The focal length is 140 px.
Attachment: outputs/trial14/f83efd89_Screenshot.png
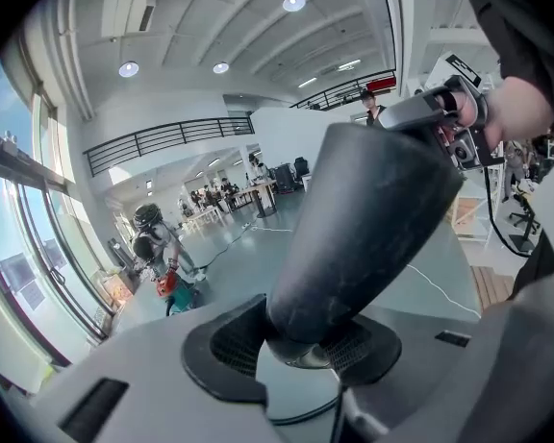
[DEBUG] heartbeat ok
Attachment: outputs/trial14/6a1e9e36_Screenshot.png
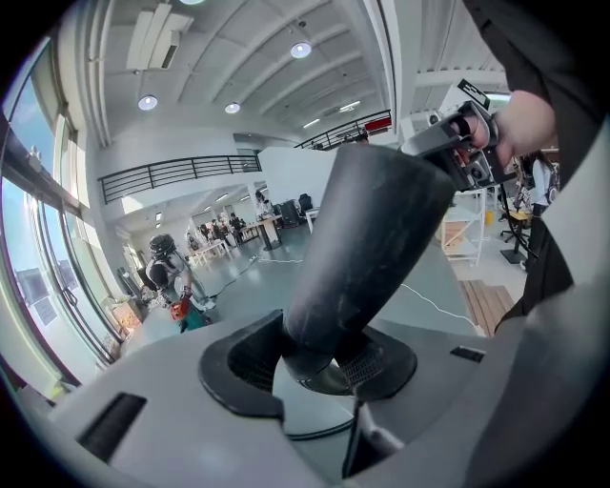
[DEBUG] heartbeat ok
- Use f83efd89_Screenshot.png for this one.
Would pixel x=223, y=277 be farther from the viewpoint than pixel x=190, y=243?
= no
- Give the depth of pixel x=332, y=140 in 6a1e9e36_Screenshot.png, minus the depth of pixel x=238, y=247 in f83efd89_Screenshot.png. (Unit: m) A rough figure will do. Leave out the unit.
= 3.5
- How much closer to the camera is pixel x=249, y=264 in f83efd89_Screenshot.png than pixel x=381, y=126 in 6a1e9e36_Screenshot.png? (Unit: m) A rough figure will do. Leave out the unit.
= 2.6
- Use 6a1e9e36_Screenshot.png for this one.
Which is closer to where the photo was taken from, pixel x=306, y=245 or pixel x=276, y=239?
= pixel x=306, y=245
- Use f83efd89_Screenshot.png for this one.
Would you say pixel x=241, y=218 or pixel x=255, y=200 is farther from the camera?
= pixel x=241, y=218
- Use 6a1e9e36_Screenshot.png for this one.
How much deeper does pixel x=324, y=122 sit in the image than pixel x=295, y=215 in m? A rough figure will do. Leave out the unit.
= 2.0
